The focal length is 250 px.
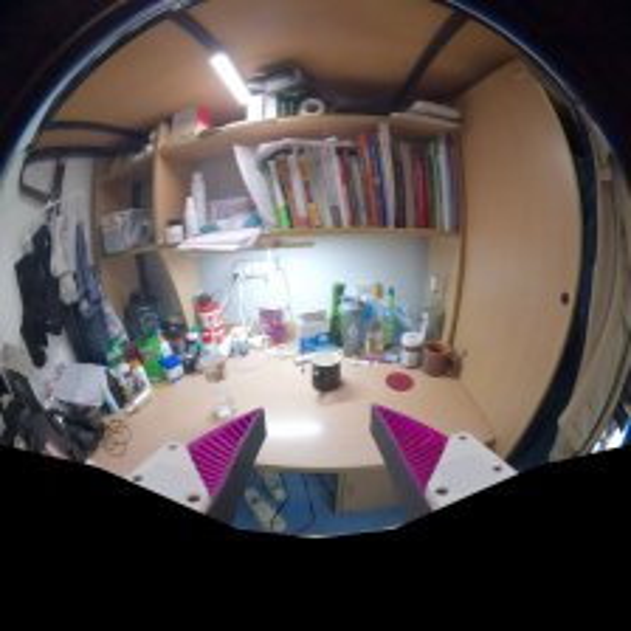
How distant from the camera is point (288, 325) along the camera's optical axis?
1163mm

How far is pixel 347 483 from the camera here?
791mm

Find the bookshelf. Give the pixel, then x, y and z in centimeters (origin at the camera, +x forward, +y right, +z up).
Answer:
[311,192], at (67.1, -1.7, 36.0)

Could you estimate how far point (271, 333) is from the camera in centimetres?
101.6

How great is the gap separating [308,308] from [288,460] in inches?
30.40

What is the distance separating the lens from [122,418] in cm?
54.0

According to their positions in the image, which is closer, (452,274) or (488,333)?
(488,333)

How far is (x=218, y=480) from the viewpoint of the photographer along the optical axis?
0.238 feet

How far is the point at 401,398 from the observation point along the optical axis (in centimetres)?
68.5

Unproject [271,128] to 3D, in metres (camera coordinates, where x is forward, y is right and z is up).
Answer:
(0.599, -0.143, 0.586)

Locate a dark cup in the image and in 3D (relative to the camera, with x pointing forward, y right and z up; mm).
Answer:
[325,373], at (718, 25, -176)

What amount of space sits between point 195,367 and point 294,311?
1.751ft

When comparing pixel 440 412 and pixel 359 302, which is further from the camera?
pixel 359 302

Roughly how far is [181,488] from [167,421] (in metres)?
0.70

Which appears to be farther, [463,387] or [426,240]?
[426,240]

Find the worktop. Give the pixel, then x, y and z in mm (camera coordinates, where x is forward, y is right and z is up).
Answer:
(297, 423), at (611, -53, -293)

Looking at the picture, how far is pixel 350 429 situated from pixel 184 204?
100.7 cm

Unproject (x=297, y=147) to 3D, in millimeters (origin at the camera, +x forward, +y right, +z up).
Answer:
(604, -59, 491)

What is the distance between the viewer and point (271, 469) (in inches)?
19.01

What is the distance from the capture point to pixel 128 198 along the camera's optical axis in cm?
81.8
